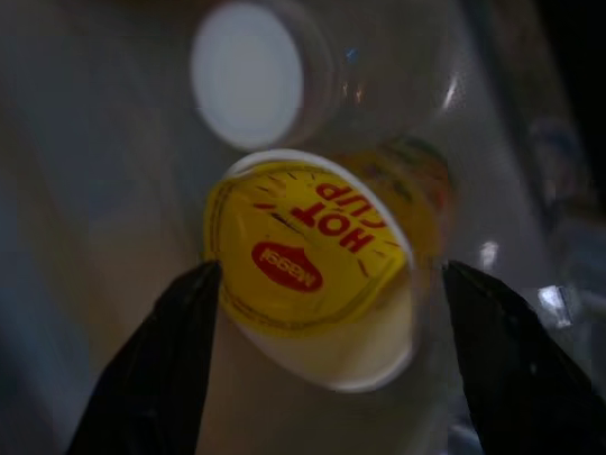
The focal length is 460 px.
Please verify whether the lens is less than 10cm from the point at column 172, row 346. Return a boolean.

True

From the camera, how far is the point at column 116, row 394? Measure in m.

0.068m

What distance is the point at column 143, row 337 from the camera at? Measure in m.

0.078m

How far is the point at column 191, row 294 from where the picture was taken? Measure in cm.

8.9cm

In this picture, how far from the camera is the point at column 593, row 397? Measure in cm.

6.9cm

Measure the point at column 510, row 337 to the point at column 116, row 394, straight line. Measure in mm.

66mm

